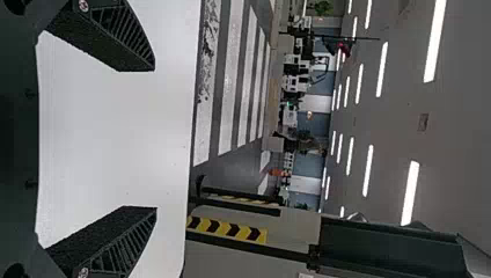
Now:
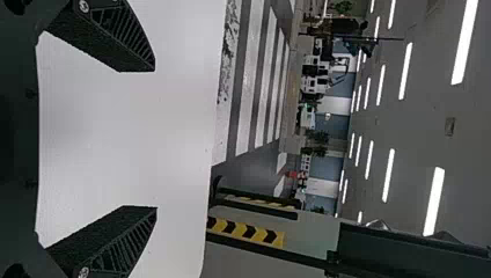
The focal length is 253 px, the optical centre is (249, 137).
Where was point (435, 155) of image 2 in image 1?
[411, 150]
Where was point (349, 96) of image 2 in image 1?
[329, 94]
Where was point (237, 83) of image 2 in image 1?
[219, 82]
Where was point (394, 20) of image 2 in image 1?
[370, 20]
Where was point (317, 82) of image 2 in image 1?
[299, 81]
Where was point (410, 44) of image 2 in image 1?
[386, 44]
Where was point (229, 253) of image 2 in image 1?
[214, 252]
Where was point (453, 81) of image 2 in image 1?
[425, 79]
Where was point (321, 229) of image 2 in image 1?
[304, 225]
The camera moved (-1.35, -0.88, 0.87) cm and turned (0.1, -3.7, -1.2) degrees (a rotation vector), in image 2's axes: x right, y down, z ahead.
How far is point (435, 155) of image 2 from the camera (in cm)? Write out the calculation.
Same point in image 1: (411, 150)
Lens distortion: small
With the camera's turn undone = (411, 150) rotated by (-0.1, 3.7, 1.2) degrees = (435, 155)
Shift in x = 435 − 435 = 0 px, too small to triangulate
Depth ≈ 369.6 cm
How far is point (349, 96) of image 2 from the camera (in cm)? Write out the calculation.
Same point in image 1: (329, 94)
Lens distortion: small
With the camera's turn undone = (329, 94) rotated by (-0.1, 3.7, 1.2) degrees = (348, 95)
Shift in x = 348 − 349 = -1 px, too small to triangulate
Depth ≈ 1178.6 cm
